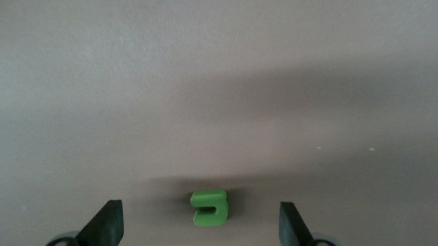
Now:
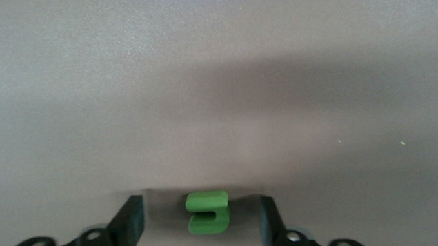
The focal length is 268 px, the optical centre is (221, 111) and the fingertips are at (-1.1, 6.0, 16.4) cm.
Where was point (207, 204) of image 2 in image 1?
[209, 201]
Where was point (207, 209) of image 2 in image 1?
[209, 205]
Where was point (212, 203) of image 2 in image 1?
[214, 200]
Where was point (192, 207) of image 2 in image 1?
[196, 203]
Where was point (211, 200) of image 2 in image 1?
[213, 197]
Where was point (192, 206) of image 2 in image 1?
[196, 202]
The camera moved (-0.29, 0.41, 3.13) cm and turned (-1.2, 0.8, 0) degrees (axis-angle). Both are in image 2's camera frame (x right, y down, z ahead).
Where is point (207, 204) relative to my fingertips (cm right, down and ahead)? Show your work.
Match in image 1: (209, 201)
Lens distortion: small
Without the rotation = (209, 201) rotated by (1.2, -0.8, 0) degrees = (205, 195)
Parallax in y = 195 - 204 = -9 px, too small to triangulate
Depth by eye ~ 14.9 cm
Right of the camera = (x - centre x) * depth / focal length = (207 - 221) * 14.9 / 268 = -0.8 cm
Down from the camera = (y - centre y) * depth / focal length = (204 - 111) * 14.9 / 268 = 5.2 cm
Offset = (right, down, depth) - fingertips = (-0.8, 5.2, 14.9) - (-1.1, 6.0, 16.4) = (0.3, -0.8, -1.5) cm
Between the fingers? yes
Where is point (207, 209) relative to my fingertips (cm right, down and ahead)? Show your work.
Match in image 1: (209, 205)
Lens distortion: small, but the parallax is too slight for a reliable depth
Depth by eye ~ 15.0 cm
Right of the camera = (x - centre x) * depth / focal length = (207 - 221) * 15.0 / 268 = -0.8 cm
Down from the camera = (y - centre y) * depth / focal length = (209 - 111) * 15.0 / 268 = 5.5 cm
Offset = (right, down, depth) - fingertips = (-0.8, 5.5, 15.0) - (-1.1, 6.0, 16.4) = (0.3, -0.5, -1.4) cm
Between the fingers? yes
